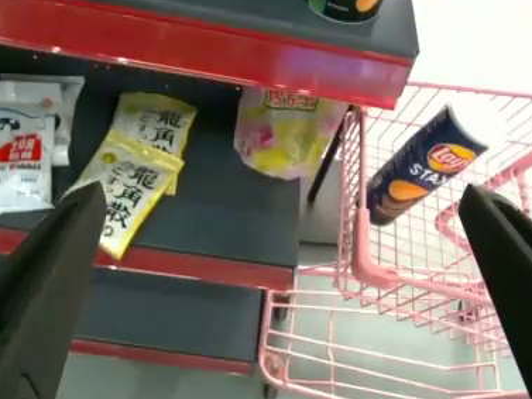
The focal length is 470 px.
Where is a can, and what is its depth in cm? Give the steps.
Pixel: (425, 165)
Edges: (410, 137), (447, 182)
Span in pixels = √((447 - 410)² + (182 - 137)²) = 58 px
Real span ≈ 6.7 cm
Depth = focal length · real span / span in pixels = 470 · 6.7 / 58 = 54.3 cm
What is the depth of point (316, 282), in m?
1.22
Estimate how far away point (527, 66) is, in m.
1.86
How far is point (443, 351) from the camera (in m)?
1.17
